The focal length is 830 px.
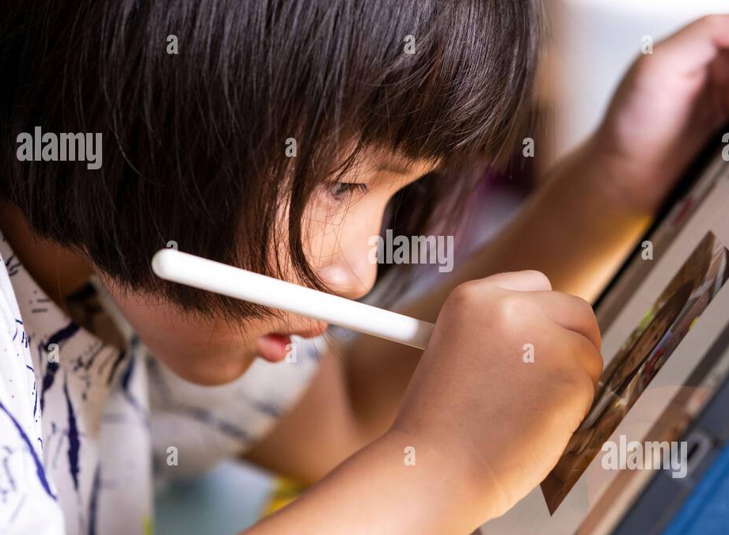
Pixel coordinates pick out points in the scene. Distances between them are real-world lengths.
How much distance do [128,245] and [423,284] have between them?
15.0 inches

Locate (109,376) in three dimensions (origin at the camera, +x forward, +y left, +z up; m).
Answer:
(0.55, 0.17, -0.07)

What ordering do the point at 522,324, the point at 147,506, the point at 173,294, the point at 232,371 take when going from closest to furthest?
the point at 522,324, the point at 173,294, the point at 232,371, the point at 147,506

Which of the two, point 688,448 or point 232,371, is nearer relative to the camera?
point 688,448

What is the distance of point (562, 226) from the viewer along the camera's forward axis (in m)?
0.59

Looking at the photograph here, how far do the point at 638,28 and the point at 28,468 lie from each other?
5.10ft

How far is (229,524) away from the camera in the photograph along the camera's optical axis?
0.78 meters

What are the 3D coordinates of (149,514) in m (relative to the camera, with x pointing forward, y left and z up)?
(0.61, 0.16, -0.18)

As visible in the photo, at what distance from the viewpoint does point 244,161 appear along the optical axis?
35 cm

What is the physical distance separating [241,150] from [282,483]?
0.45 m

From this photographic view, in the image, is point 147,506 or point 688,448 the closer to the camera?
point 688,448

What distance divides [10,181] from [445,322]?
0.22m

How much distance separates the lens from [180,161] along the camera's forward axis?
36 centimetres

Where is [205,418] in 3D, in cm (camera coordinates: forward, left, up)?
(68, 13, -12)

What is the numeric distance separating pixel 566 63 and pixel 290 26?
3.36 feet

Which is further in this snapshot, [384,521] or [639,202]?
[639,202]

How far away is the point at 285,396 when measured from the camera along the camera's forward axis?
26.6 inches

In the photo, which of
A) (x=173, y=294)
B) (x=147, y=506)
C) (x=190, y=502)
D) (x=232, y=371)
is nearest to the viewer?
(x=173, y=294)

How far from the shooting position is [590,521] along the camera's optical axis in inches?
11.0

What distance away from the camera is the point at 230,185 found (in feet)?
1.17

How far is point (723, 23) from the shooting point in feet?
1.71

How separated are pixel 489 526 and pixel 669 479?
0.44ft

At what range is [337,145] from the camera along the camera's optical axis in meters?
0.36
